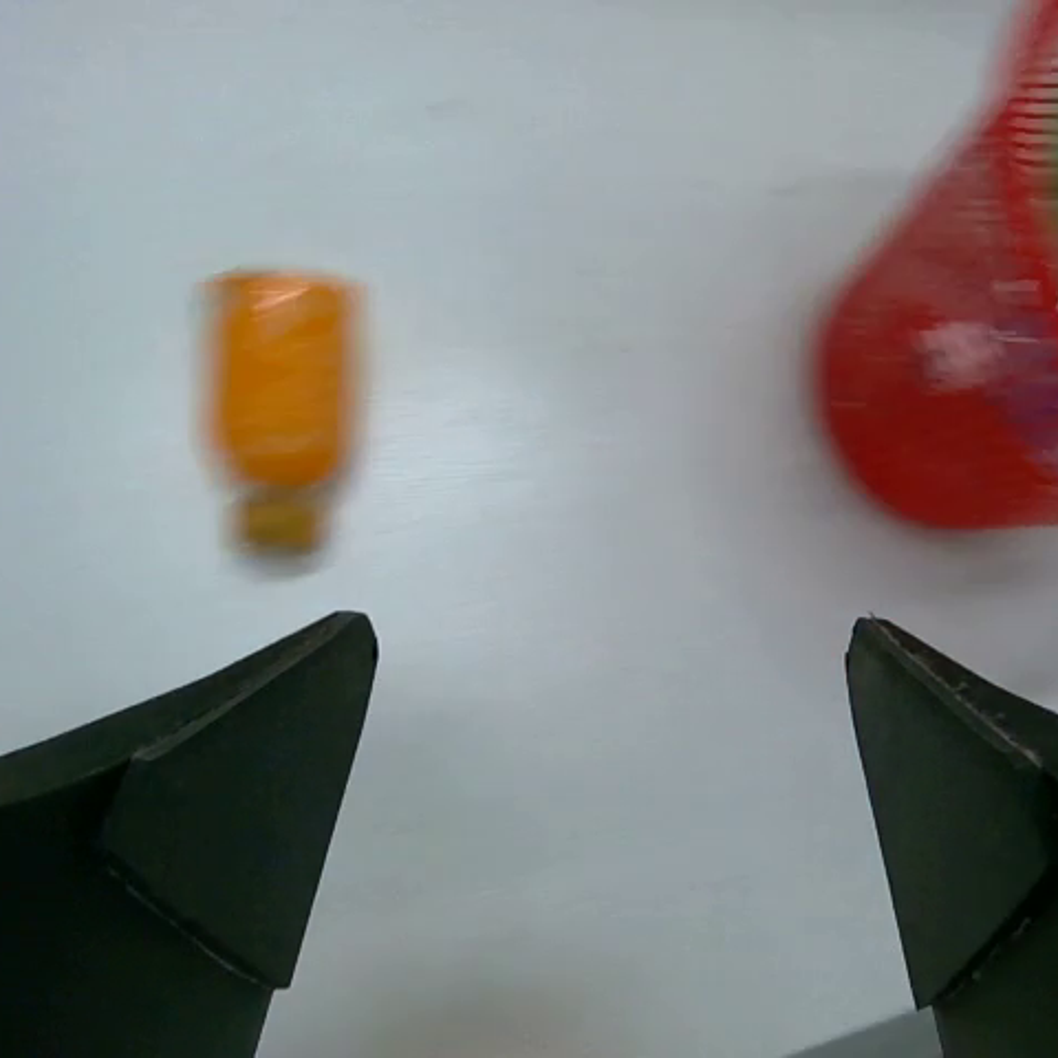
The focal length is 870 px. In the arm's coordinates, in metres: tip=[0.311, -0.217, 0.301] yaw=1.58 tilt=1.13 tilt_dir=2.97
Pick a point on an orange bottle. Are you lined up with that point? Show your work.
Orange bottle: pixel (285, 325)
Going straight down, the gripper lands at: (419, 692)
Error right in the image ≈ -0.073 m
Error up in the image ≈ 0.153 m
Image right, in the arm's axes = (cos(yaw), sin(yaw)) = (cos(1.58), sin(1.58)) = (-0.009, 1.000)
Image up, in the arm's axes = (-sin(yaw), cos(yaw)) = (-1.000, -0.009)
Move = error right * image right + error up * image up = -0.073 * (-0.009, 1.000) + 0.153 * (-1.000, -0.009) = (-0.152, -0.074) m
Target = tip + move = (0.311, -0.217) + (-0.152, -0.074) = (0.159, -0.291) m
Distance to move = sqrt((-0.152)^2 + (-0.074)^2) = 0.169 m
Lined up (within 0.02 m)? 0.169 >= 0.02, so no
